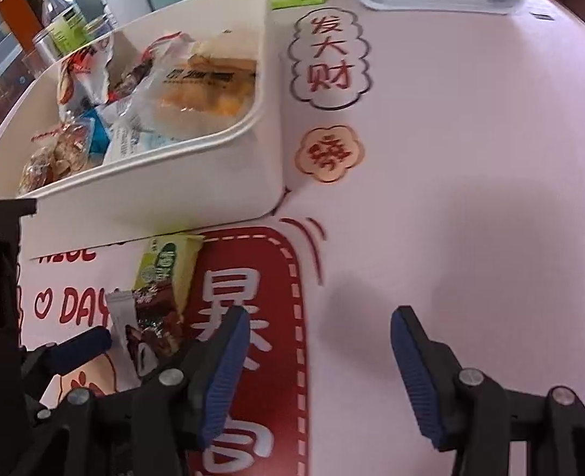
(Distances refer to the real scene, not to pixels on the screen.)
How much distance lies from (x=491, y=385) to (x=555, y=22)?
52.5 cm

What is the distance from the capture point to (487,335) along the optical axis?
6.20 inches

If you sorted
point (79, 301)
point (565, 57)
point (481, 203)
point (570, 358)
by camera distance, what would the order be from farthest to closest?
point (565, 57), point (79, 301), point (481, 203), point (570, 358)

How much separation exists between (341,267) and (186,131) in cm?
14.6

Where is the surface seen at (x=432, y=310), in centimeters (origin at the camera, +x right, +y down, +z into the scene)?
(7.9, 4.2, 17.2)

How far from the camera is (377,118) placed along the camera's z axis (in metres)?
0.246

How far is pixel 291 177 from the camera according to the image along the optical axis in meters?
0.235

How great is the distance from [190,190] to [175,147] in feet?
0.122

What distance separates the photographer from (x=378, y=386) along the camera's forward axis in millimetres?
160

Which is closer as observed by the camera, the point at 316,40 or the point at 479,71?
the point at 479,71

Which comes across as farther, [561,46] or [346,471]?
[561,46]

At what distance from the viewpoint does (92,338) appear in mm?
183

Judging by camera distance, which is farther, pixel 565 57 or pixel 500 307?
pixel 565 57

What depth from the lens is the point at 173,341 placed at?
168 mm

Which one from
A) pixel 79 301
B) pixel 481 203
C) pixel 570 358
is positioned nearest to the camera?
pixel 570 358

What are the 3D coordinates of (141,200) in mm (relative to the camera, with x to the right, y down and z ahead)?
(-92, -22, 186)

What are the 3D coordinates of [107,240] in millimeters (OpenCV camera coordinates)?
(-146, 3, 232)

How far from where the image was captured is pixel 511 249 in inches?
6.92

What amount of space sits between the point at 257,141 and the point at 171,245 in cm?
9.5

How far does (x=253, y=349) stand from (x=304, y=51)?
293mm

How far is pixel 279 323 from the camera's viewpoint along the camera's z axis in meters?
0.188

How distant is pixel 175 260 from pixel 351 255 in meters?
0.110

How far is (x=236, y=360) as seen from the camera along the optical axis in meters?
0.101
